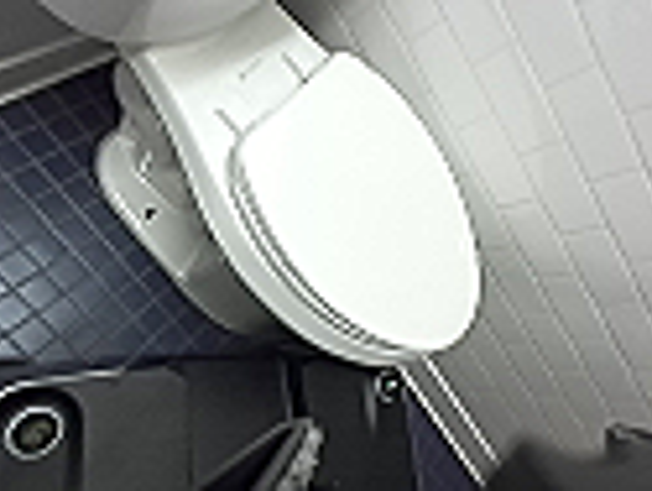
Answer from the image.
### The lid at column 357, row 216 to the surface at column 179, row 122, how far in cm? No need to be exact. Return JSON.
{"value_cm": 24}

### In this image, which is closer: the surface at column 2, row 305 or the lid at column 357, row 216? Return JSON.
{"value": "lid at column 357, row 216"}

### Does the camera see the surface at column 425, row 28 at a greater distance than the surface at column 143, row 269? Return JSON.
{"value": false}

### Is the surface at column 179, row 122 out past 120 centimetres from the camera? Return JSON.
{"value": false}

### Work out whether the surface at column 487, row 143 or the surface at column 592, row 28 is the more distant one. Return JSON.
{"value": "surface at column 487, row 143"}

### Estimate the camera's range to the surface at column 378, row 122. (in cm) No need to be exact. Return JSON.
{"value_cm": 69}

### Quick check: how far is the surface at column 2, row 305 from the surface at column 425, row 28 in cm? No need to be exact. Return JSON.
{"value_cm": 79}

